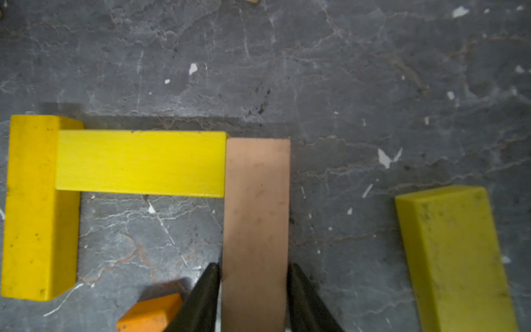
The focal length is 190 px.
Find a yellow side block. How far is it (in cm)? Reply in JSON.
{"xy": [40, 207], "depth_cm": 9.4}
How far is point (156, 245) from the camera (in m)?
0.103
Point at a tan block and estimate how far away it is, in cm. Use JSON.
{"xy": [256, 201], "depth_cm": 8.3}
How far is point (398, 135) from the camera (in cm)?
9.3
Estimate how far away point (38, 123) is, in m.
0.096
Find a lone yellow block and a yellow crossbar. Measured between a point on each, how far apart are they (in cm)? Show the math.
Lone yellow block: at (453, 259), depth ≈ 7.9 cm
Yellow crossbar: at (140, 164), depth ≈ 9.1 cm
Difference across the image ≈ 14.5 cm
Depth difference = 9.1 - 7.9 = 1.2 cm
Total distance = √(difference across the image² + depth difference²) = √(14.5² + 1.2²) = 14.5 cm
